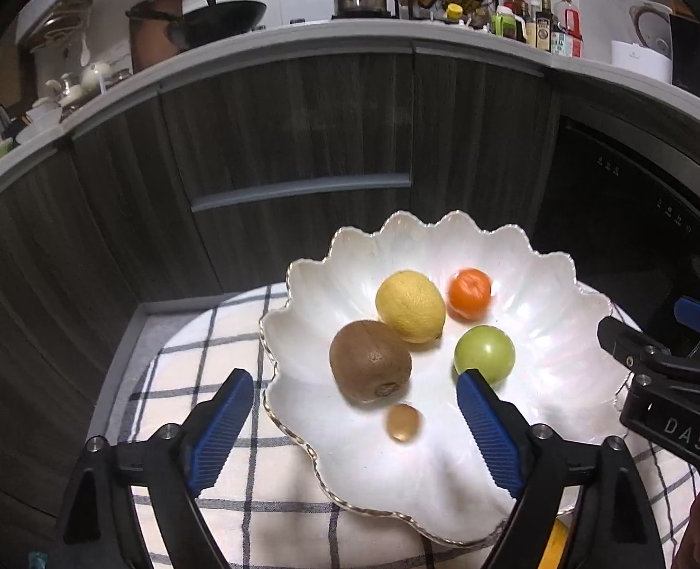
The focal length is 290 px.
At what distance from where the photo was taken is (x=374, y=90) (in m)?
0.545

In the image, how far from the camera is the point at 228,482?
168mm

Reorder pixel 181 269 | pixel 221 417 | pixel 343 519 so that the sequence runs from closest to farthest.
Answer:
pixel 221 417 → pixel 343 519 → pixel 181 269

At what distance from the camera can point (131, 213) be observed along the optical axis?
2.187 ft

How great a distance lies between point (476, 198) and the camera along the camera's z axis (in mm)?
737

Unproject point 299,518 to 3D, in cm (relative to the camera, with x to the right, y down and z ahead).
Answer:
(-3.6, 16.0, 15.0)

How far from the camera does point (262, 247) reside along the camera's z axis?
0.805 meters

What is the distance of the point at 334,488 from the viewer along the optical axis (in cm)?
11.5

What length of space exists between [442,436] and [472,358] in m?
0.062

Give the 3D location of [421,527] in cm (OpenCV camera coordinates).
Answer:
(3.4, 11.5, 9.9)

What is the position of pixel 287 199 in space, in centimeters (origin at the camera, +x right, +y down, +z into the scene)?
(-15.9, -21.7, 70.9)

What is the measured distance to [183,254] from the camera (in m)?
0.791

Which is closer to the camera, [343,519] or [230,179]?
[343,519]

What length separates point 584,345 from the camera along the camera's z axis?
0.623 ft

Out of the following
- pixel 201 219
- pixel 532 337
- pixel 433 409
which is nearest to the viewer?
pixel 433 409

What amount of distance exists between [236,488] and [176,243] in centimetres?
79.0

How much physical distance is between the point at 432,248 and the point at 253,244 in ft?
2.034

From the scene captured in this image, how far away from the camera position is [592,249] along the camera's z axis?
52.2cm

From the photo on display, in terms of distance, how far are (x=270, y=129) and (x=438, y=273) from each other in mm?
535

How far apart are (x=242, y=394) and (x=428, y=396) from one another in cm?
16.0

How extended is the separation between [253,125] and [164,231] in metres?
0.413

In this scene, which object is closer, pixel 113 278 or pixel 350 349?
pixel 350 349

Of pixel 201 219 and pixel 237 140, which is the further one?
pixel 201 219
